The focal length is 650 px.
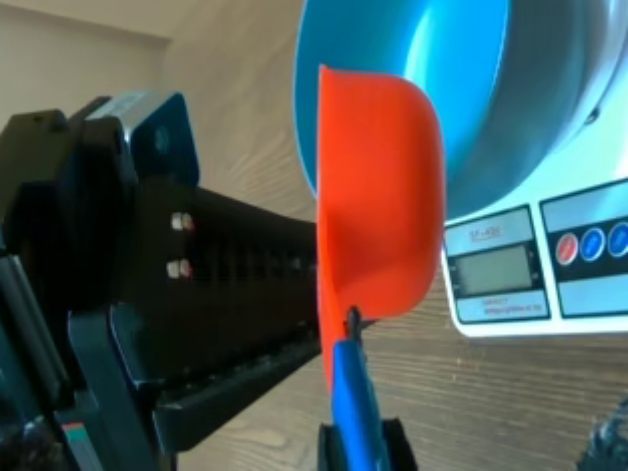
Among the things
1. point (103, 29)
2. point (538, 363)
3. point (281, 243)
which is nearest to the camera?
point (281, 243)

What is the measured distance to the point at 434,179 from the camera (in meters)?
0.139

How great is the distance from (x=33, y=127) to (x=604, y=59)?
215mm

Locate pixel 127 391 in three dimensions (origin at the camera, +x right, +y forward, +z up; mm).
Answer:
(-43, 151, -36)

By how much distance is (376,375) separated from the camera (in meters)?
0.461

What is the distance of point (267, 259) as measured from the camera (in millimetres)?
175

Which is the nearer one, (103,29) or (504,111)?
(504,111)

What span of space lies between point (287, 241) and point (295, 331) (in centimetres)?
2.6

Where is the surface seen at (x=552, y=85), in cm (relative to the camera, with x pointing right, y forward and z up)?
(9.0, 24.4, 5.7)

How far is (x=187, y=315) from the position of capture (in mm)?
150

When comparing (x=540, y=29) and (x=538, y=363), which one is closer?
(x=540, y=29)

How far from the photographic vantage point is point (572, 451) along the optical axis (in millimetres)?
311

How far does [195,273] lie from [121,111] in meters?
0.075

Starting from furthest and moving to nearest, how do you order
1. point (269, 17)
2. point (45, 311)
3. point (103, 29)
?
point (103, 29) → point (269, 17) → point (45, 311)

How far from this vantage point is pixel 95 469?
6.47 inches

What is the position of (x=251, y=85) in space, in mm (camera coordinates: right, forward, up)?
(-66, 692, 160)

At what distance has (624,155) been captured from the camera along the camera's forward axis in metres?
0.266

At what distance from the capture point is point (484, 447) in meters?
0.365

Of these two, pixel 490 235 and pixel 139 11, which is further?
pixel 139 11

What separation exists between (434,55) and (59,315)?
0.861 ft

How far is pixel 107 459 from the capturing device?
16.3 cm

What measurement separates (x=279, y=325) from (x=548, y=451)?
22.2 cm

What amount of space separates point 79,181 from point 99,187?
1.3cm
